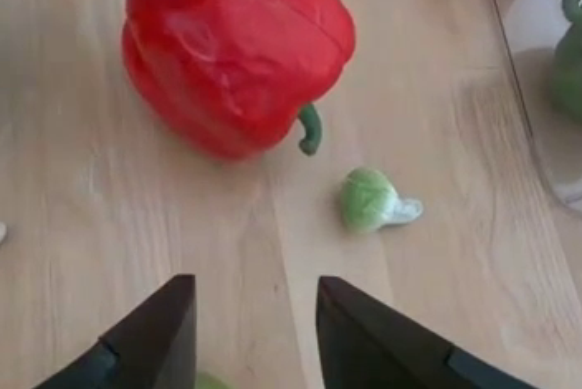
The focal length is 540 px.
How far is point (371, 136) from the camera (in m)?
0.255
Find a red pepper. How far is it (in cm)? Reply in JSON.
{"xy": [238, 27], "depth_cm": 17.6}
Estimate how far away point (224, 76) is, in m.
0.179
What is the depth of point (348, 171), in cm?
24.6
